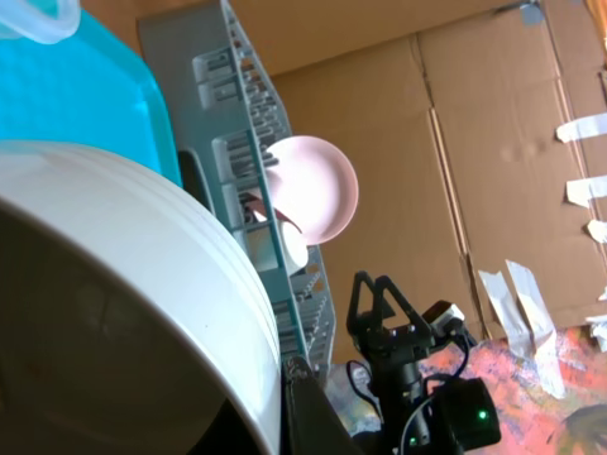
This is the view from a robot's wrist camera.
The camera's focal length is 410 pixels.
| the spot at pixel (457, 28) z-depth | 41.5 inches |
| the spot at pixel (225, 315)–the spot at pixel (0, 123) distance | 8.7 inches |
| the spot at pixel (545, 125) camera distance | 40.4 inches |
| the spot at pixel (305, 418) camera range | 2.5 inches |
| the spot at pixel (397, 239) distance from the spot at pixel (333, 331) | 14.8 inches |
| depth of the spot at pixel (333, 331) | 30.6 inches |
